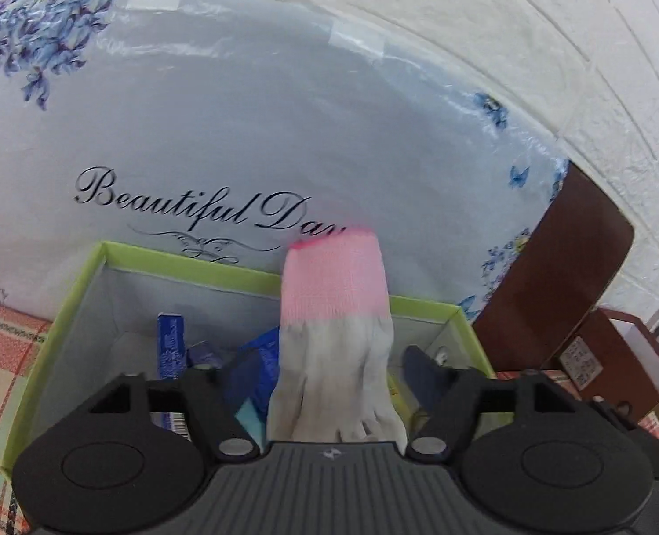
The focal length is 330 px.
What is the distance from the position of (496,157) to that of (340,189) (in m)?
0.106

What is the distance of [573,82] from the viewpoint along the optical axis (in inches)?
6.85

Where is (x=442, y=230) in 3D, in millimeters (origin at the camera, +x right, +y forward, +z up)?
(78, 214, 25)

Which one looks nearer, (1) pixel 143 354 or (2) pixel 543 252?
(1) pixel 143 354

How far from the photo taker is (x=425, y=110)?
0.533 ft

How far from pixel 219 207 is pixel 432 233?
13.8cm

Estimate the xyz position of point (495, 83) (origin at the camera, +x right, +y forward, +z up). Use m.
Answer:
(0.113, 0.176, 0.126)

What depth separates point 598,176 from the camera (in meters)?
0.232

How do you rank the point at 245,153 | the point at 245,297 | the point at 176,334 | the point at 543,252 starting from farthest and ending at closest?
1. the point at 543,252
2. the point at 245,297
3. the point at 176,334
4. the point at 245,153

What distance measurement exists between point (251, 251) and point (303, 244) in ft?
0.109

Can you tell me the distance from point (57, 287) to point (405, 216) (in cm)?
26.6

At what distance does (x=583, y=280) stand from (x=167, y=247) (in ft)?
1.315

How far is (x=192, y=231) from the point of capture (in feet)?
0.607

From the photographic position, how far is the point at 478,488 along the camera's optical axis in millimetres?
44

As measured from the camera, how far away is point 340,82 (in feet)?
0.484

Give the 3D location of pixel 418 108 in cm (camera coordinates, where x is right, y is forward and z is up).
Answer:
(4.9, 16.1, 8.8)

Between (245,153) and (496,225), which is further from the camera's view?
(496,225)

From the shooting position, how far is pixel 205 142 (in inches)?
6.07

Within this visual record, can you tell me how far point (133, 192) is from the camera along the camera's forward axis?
0.530 ft

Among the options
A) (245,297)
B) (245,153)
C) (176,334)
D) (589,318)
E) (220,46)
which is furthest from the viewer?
(589,318)

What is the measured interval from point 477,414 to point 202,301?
18.7 cm

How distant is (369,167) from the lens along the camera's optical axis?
179mm

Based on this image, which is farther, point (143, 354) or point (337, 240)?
point (143, 354)
